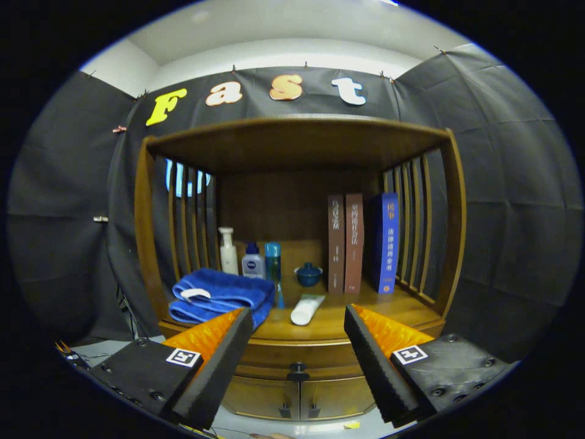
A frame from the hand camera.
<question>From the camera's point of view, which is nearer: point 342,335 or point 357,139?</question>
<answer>point 342,335</answer>
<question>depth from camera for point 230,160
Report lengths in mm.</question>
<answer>around 449 mm</answer>
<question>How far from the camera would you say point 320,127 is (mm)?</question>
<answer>around 283 mm</answer>
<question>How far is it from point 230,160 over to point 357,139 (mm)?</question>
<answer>around 294 mm</answer>
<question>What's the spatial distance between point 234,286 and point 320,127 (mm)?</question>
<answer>around 364 mm</answer>
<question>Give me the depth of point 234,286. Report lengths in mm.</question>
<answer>around 362 mm</answer>
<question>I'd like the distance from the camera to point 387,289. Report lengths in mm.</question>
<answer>around 416 mm</answer>
